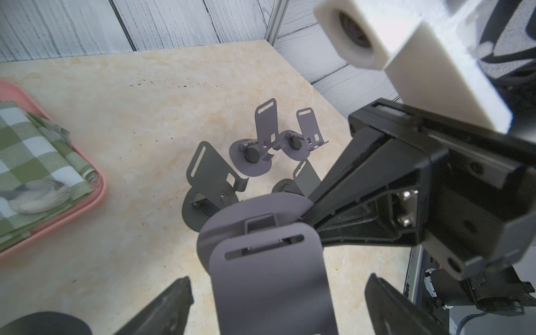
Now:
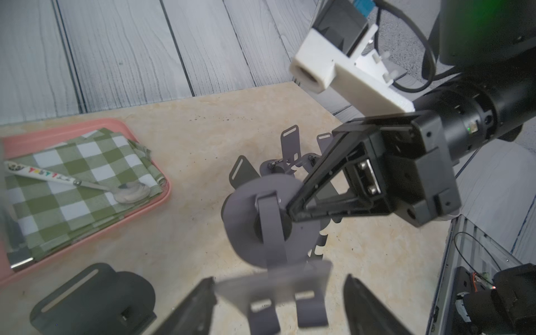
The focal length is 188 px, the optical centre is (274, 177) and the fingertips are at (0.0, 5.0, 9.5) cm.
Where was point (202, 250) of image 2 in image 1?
[158, 264]
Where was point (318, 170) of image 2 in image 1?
[337, 190]
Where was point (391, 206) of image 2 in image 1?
[420, 238]
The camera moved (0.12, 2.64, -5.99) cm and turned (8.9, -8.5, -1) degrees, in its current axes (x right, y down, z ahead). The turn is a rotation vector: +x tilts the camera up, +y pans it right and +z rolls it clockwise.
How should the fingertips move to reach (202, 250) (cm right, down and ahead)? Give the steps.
In image 1: (158, 264)
Lens distortion: small
With the camera's turn undone = (158, 264) rotated by (-8.9, 8.5, 1) degrees = (184, 292)
Disparity in y = 292 − 250 = 42 px
Pixels from centre = 292 − 177 = 115 px
Depth = (focal length × move down − pixels from centre × move ahead) ÷ disparity = (188 × 2.64 − 115 × (-5.99)) ÷ 42 = (496.32 − (-688.85)) ÷ 42 = 1185.17 ÷ 42 = 28.2 cm
Right of the camera ≈ -10.8 cm
Down from the camera ≈ 10.2 cm
Offset = (right, down, depth) − fingertips = (-10.8, 10.2, 28.2) − (0.0, 5.0, 9.5) = (-10.8, 5.2, 18.7) cm
Would the fingertips close on that exact spot? no
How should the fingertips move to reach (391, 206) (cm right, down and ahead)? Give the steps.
In image 1: (420, 238)
Lens distortion: small
With the camera's turn undone = (420, 238) rotated by (-8.9, 8.5, 1) degrees = (483, 288)
Disparity in x = 483 − 391 = 92 px
Pixels from centre = 483 − 274 = 209 px
Depth = (focal length × move right − pixels from centre × move ahead) ÷ disparity = (188 × 0.12 − 209 × (-5.99)) ÷ 92 = (22.56 − (-1251.91)) ÷ 92 = 1274.47 ÷ 92 = 13.9 cm
Right of the camera = (x − centre x) × depth ÷ focal length = (391 − 274) × 13.9 ÷ 188 = 8.7 cm
Down from the camera = (y − centre y) × depth ÷ focal length = (206 − 177) × 13.9 ÷ 188 = 2.1 cm
Offset = (right, down, depth) − fingertips = (8.7, 2.1, 13.9) − (0.0, 5.0, 9.5) = (8.7, -2.9, 4.4) cm
Would the fingertips close on that exact spot? no
